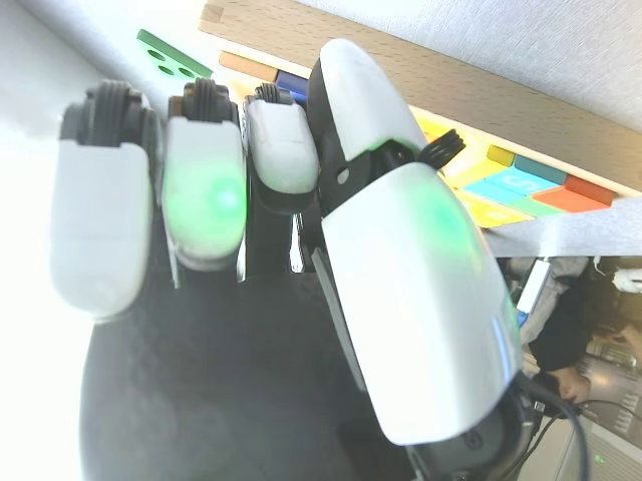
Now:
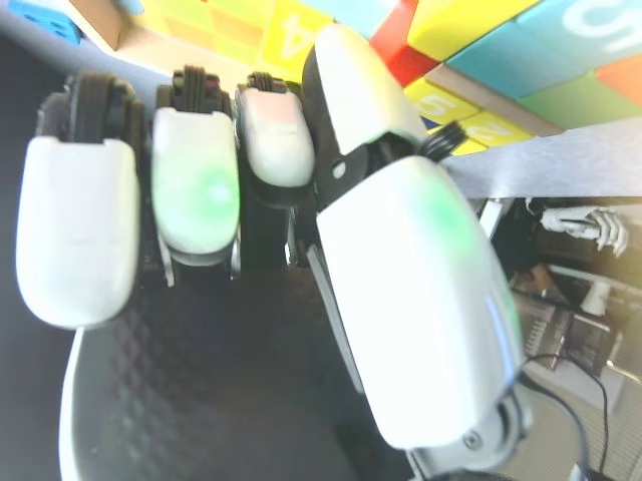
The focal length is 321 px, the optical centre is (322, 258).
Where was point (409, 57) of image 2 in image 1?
hidden
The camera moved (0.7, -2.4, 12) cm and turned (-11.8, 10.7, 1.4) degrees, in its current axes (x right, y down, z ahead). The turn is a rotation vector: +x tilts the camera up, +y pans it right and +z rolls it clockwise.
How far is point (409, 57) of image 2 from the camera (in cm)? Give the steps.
Match in image 1: hidden, so can't triangulate
Depth ≈ 11.6 cm
